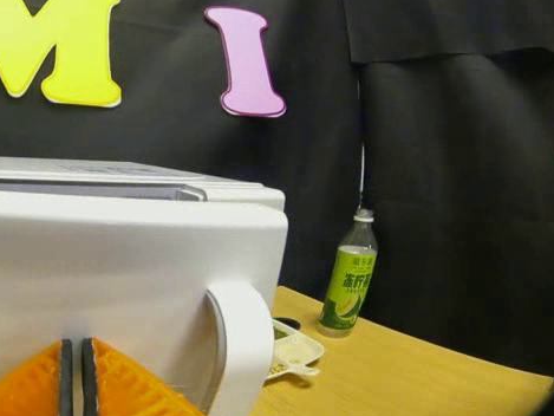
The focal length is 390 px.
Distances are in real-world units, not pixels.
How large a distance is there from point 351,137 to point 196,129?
523 millimetres

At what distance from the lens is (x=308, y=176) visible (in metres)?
0.94

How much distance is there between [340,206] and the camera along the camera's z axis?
1.05m

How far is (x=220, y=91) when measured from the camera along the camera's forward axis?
0.73 meters

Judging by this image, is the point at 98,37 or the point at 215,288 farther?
the point at 98,37

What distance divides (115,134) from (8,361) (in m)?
0.54

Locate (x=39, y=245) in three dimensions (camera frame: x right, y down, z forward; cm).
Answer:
(-8.2, 1.7, 11.4)

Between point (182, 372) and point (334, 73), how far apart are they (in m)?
0.99

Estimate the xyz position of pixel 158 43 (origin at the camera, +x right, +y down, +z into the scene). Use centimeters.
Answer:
(-19.8, -35.6, 63.3)

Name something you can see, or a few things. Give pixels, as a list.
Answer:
- matt wood-grain table [396, 388]

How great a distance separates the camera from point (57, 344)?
4.75 inches

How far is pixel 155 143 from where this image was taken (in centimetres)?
63.5

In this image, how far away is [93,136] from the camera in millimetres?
552

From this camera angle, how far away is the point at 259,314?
163 mm

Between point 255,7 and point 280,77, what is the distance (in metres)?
0.20

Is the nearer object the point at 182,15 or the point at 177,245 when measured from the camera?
the point at 177,245

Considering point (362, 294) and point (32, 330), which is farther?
point (362, 294)

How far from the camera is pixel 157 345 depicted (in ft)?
0.49
